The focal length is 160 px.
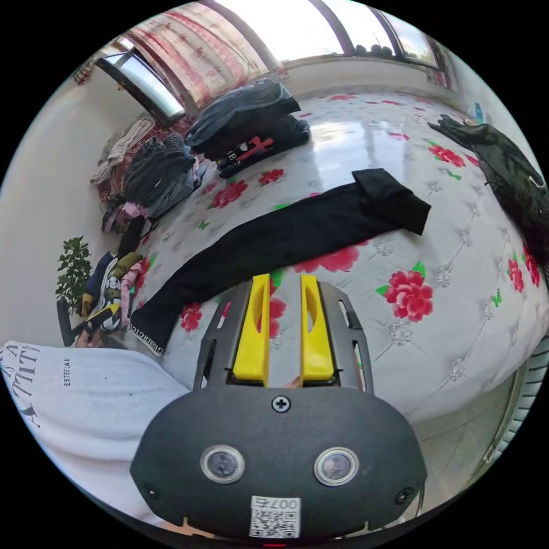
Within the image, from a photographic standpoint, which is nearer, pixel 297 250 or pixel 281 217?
pixel 297 250

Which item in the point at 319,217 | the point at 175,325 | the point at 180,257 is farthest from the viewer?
the point at 180,257

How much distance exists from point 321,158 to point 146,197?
89.7 centimetres

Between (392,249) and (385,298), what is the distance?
0.10 meters

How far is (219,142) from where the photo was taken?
475mm

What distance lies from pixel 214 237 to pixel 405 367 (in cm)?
57.5

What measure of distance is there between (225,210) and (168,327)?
1.423ft

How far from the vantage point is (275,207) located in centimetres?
42.5

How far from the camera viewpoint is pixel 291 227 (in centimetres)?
36.4

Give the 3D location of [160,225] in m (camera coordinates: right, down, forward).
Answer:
(-0.672, -0.320, 0.793)

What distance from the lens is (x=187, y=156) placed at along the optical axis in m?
0.61

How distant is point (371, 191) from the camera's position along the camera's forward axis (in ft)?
0.89

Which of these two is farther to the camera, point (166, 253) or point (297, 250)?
point (166, 253)

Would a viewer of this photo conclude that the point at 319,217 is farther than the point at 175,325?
No

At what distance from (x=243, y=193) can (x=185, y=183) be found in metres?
0.47

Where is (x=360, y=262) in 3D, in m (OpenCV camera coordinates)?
(0.163, -0.030, 0.273)

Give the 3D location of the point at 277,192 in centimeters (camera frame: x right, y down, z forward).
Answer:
(1.3, -26.7, 45.3)

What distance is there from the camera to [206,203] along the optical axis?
623 millimetres

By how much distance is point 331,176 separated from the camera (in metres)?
0.39

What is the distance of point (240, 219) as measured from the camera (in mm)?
471

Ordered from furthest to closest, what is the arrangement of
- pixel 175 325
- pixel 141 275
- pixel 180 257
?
pixel 141 275, pixel 180 257, pixel 175 325

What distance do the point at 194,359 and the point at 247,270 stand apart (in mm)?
258

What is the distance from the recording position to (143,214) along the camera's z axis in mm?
949
